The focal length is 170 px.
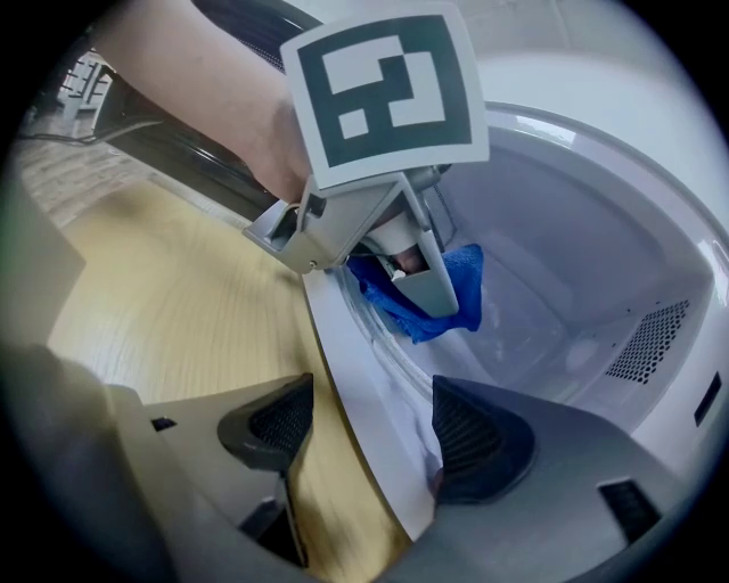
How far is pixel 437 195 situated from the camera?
9.92 inches

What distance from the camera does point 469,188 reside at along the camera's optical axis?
211mm

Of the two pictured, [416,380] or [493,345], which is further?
[493,345]

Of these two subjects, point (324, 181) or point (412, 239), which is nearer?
point (324, 181)

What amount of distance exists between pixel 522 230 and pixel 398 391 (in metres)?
0.259

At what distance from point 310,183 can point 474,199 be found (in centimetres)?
26.0

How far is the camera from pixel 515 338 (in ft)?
0.770

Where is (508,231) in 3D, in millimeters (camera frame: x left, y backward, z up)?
(-216, -212, 89)

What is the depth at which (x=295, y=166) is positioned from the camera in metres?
0.098

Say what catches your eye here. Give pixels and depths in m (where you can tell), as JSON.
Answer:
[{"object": "glass turntable plate", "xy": [370, 325]}, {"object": "cloth", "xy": [467, 282], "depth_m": 0.135}]

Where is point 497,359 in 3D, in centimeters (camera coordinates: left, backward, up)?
(-22.6, -24.4, -12.0)

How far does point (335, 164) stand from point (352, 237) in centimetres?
3.9

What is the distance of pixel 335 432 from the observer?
0.326 feet

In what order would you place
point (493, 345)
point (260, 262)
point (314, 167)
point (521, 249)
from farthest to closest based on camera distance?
point (493, 345)
point (521, 249)
point (260, 262)
point (314, 167)

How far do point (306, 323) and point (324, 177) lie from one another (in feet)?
0.425

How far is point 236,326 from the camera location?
107 millimetres

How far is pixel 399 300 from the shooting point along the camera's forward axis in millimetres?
146

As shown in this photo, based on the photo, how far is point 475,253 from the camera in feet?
0.432
